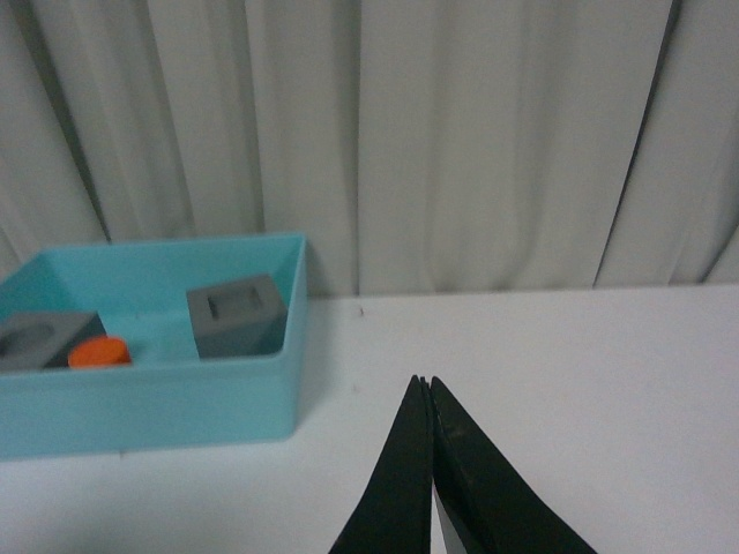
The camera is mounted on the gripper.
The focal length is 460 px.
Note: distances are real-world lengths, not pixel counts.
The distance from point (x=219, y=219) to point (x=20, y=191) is two hundred twenty-three millimetres.
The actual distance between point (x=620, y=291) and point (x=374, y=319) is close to three hundred forty-six millimetres.
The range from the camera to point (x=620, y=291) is six hundred thirty-one millimetres.
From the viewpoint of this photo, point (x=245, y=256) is five hundred sixty-five millimetres away.
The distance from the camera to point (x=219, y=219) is five hundred fifty-eight millimetres.
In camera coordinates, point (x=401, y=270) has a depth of six hundred five millimetres.
